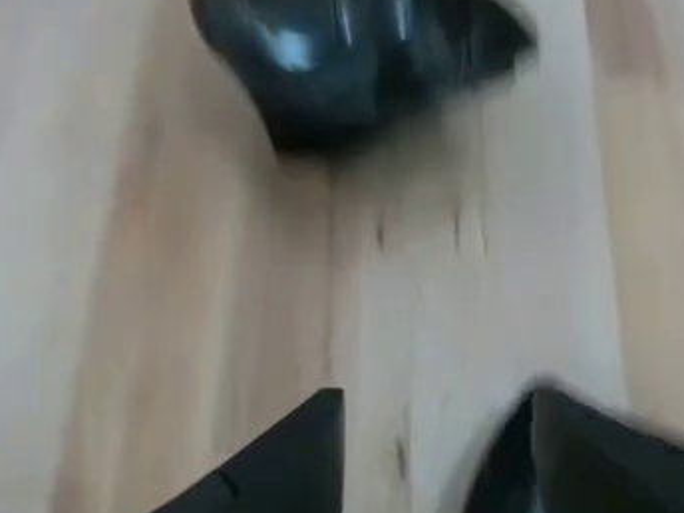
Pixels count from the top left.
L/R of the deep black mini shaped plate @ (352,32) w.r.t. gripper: left
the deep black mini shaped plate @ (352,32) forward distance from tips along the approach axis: 125 millimeters
